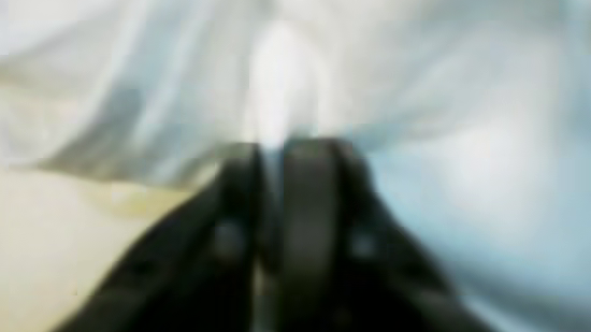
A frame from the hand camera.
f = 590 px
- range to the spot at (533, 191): 12 cm
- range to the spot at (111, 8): 12 cm
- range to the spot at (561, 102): 12 cm
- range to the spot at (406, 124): 12 cm
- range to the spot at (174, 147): 12 cm
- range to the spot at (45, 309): 13 cm
